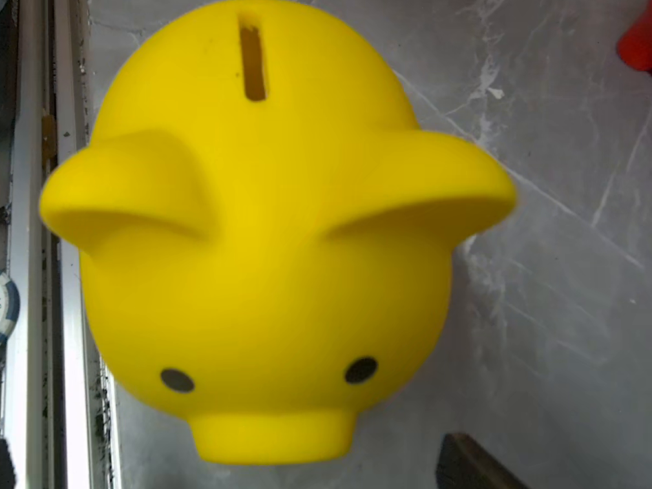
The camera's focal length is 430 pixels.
[request] I'm trying to figure out how much farther back the spot at (455, 68) is than the spot at (369, 400). Any idea, in meters? Format: JSON
[reply] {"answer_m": 0.137}
[request] I'm trying to figure out how much farther back the spot at (398, 277) is than the spot at (169, 173). Any idea, in meters? Format: JSON
[reply] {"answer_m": 0.020}
[request] I'm trying to figure out how much farther back the spot at (638, 8) is than the snout at (273, 433). Any idea, in meters? Format: JSON
[reply] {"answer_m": 0.178}
[request] I'm trying to figure out how much farther back the spot at (466, 401) is than the spot at (248, 195). Any idea, in meters? Format: JSON
[reply] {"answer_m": 0.090}
[request] Straight-line distance, the snout at (273, 433) to the spot at (248, 195), in meters? Format: JSON
[reply] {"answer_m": 0.047}
